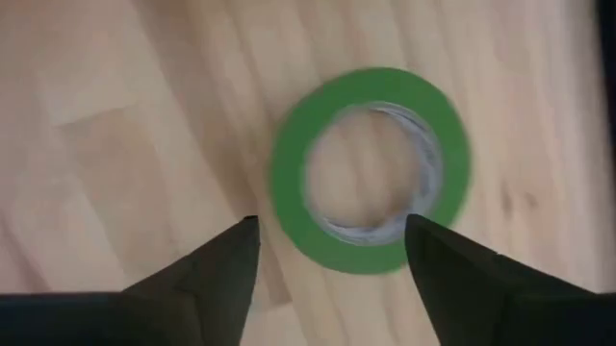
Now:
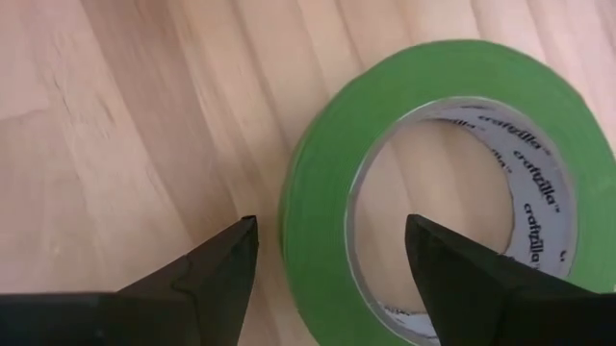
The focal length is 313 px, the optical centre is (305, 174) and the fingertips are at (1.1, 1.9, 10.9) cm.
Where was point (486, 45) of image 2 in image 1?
[399, 72]
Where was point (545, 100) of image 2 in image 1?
[428, 105]
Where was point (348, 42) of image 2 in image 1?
[311, 52]
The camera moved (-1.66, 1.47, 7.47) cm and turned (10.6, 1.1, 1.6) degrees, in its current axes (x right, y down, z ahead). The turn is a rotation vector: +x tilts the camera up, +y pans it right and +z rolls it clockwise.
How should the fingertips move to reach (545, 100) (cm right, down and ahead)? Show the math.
In image 1: (428, 105)
Lens distortion: small
Corrected for the turn = (428, 105) rotated by (-10.6, -1.1, -1.6) degrees = (417, 161)
Shift in x = 417 − 545 = -128 px
Pixels from centre = 417 − 305 = 112 px
Depth = (focal length × move right − pixels from centre × move ahead) ÷ shift = (313 × (-1.66) − 112 × 7.47) ÷ (-128) = (-519.58 − 836.64) ÷ (-128) = -1356.22 ÷ (-128) = 10.6 cm
Right of the camera = (x − centre x) × depth ÷ focal length = (545 − 305) × 10.6 ÷ 313 = 8.1 cm
Down from the camera = (y − centre y) × depth ÷ focal length = (100 − 174) × 10.6 ÷ 313 = -2.5 cm
Offset = (right, down, depth) − fingertips = (8.1, -2.5, 10.6) − (1.1, 1.9, 10.9) = (7.0, -4.4, -0.3) cm
Would the fingertips close on that exact spot? no
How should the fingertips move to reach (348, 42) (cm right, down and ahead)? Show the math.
In image 1: (311, 52)
Lens distortion: small
Corrected for the turn = (311, 52) rotated by (-10.6, -1.1, -1.6) degrees = (302, 115)
Shift in y = 115 − 42 = 73 px
Pixels from centre = 115 − 174 = -59 px
Depth = (focal length × move down − pixels from centre × move ahead) ÷ shift = (313 × 1.47 − (-59) × 7.47) ÷ 73 = (460.11 − (-440.73)) ÷ 73 = 900.84 ÷ 73 = 12.3 cm
Right of the camera = (x − centre x) × depth ÷ focal length = (348 − 305) × 12.3 ÷ 313 = 1.7 cm
Down from the camera = (y − centre y) × depth ÷ focal length = (42 − 174) × 12.3 ÷ 313 = -5.2 cm
Offset = (right, down, depth) − fingertips = (1.7, -5.2, 12.3) − (1.1, 1.9, 10.9) = (0.6, -7.1, 1.4) cm
Would the fingertips close on that exact spot? no
